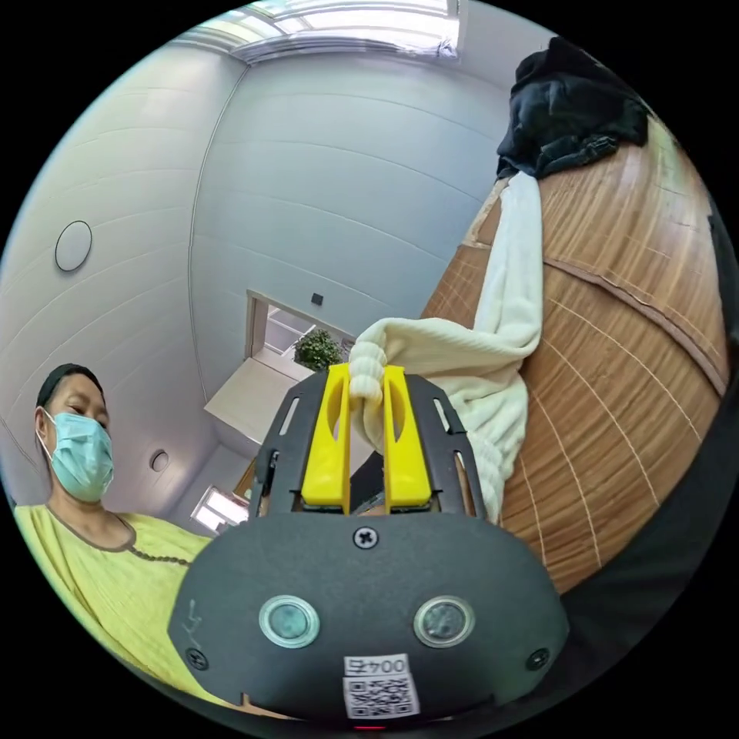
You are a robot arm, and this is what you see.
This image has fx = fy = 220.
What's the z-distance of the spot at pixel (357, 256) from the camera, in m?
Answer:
1.392 m
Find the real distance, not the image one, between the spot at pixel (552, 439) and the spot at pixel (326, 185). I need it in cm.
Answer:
171.9 cm
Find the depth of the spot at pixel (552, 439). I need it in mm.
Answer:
186 mm
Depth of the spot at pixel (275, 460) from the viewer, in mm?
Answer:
69 mm
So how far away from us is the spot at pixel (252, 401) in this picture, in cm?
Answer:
192.4 cm
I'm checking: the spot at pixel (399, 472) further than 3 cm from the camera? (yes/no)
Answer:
yes
